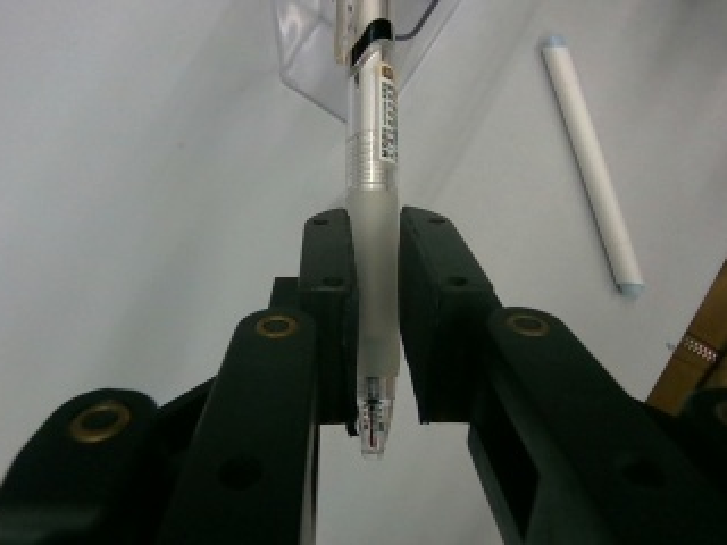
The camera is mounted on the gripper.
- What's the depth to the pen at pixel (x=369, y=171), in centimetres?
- About 10.8 centimetres
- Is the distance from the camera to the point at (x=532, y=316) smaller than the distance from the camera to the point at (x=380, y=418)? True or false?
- True
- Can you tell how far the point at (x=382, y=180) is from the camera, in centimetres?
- About 10.9 centimetres
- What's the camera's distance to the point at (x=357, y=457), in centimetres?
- About 26.4 centimetres
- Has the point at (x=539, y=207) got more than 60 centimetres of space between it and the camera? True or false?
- False
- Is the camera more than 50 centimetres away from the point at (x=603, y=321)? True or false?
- False
